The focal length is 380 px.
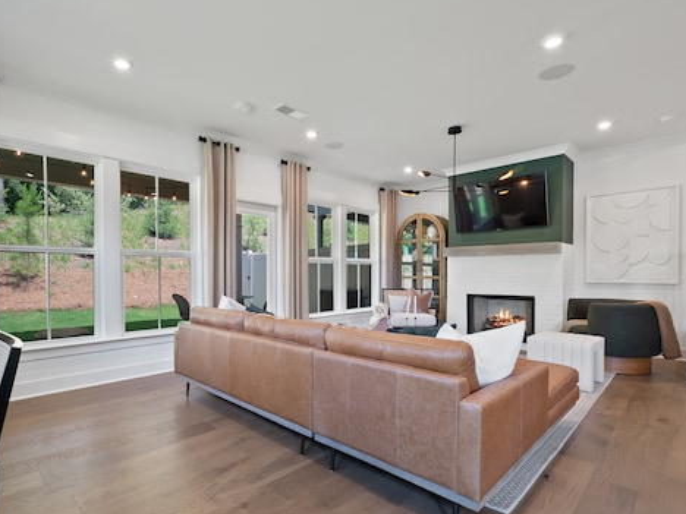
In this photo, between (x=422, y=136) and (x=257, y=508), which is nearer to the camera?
(x=257, y=508)

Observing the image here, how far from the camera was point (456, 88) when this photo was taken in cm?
373

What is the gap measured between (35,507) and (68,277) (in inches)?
99.0

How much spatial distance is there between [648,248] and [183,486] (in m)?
6.02

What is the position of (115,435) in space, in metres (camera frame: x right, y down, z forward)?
(-1.58, 1.24, 2.43)

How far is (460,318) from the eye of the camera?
258 inches

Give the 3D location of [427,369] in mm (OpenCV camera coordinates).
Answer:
(387, 541, 1872)

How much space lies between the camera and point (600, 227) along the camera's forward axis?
5766 mm

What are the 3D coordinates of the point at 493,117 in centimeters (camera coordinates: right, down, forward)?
(159, -151, 446)

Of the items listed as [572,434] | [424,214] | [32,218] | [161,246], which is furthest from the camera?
[424,214]

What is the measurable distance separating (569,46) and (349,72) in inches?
64.1

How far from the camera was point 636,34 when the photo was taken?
301 centimetres

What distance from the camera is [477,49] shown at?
10.1 feet

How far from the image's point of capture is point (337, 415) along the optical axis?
213 cm

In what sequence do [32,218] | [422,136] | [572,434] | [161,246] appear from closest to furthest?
[572,434]
[32,218]
[161,246]
[422,136]

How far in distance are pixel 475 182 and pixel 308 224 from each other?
2.64 metres

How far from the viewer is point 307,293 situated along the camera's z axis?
5.64 m

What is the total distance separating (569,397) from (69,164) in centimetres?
475

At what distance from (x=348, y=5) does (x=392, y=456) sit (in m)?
2.65

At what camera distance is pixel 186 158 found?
4373mm

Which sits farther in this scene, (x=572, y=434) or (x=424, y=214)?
(x=424, y=214)

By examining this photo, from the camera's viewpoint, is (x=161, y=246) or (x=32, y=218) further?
(x=161, y=246)

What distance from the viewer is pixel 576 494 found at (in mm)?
2077
